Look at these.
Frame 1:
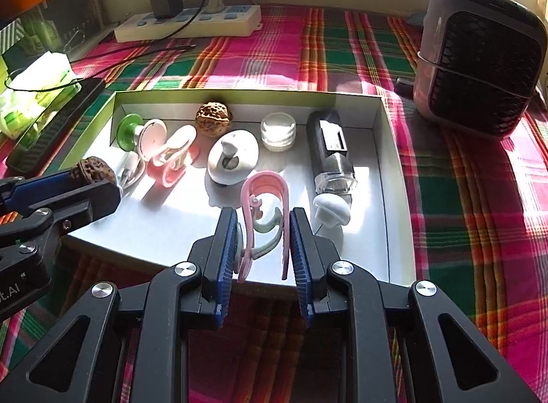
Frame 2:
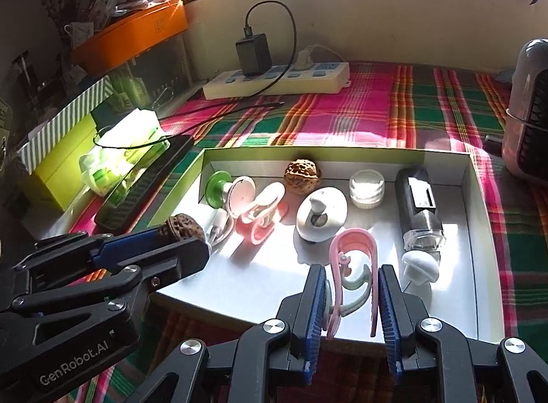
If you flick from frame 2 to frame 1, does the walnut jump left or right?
left
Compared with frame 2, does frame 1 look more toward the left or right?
right
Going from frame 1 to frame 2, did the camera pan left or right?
left
